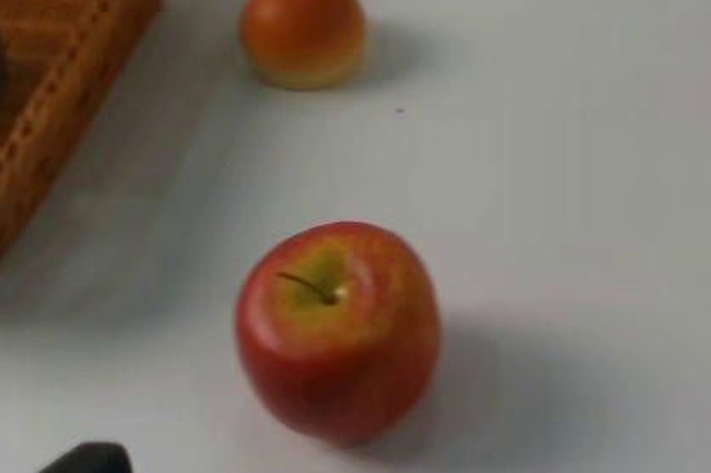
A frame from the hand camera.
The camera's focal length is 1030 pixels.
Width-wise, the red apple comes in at 0.07 m.
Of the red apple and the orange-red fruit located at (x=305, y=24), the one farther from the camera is the orange-red fruit.
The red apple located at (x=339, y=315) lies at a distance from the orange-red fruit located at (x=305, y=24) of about 0.21 m.
